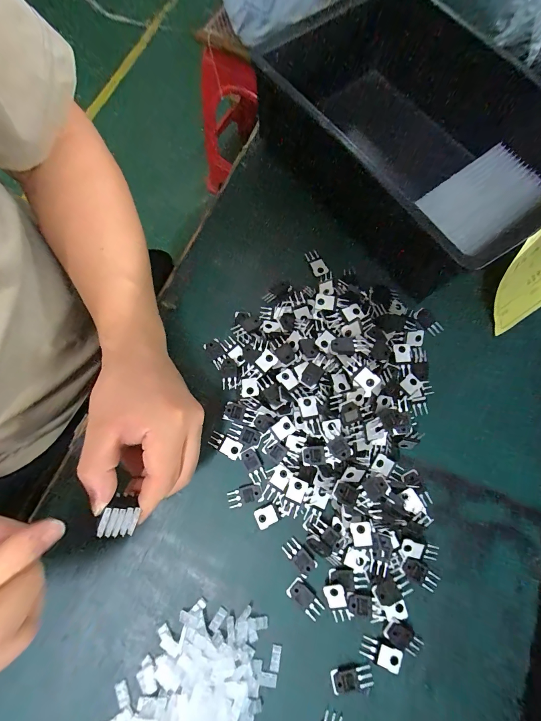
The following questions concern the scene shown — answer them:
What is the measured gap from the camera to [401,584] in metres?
0.248

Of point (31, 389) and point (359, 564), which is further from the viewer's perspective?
point (31, 389)

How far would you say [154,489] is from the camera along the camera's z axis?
212 millimetres

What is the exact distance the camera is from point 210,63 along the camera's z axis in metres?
0.846

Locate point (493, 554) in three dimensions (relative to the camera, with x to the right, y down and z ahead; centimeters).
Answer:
(19.1, 16.6, 25.9)

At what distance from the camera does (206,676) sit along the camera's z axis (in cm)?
22.5

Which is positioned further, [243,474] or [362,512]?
[243,474]

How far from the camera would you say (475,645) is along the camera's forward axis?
0.795ft

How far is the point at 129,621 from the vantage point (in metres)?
0.241

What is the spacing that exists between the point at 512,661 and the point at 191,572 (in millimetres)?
263

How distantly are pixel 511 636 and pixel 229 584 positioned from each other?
230 millimetres

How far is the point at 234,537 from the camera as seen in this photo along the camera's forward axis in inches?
10.14

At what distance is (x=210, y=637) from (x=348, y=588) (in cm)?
11.5

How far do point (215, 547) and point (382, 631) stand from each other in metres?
0.148

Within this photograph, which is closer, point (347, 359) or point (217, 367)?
point (347, 359)

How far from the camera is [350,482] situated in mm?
249

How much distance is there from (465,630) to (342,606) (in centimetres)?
10.3

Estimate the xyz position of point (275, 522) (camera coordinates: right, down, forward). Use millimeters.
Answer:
(4, 138, 258)

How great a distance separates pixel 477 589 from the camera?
0.252 metres

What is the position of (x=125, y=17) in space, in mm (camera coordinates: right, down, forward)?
(-632, -1499, 1323)

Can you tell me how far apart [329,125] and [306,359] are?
20.7 centimetres
